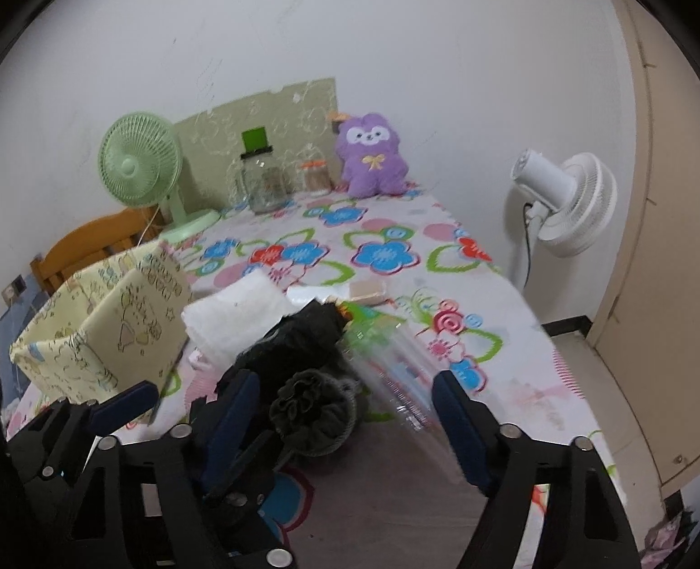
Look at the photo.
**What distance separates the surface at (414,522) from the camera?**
The camera depth at the surface at (414,522) is 10.0 centimeters.

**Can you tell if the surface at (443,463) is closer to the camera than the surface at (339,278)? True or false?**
True.

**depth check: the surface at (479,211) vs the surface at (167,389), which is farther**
Of the surface at (479,211) and the surface at (167,389), the one sitting further away is the surface at (479,211).

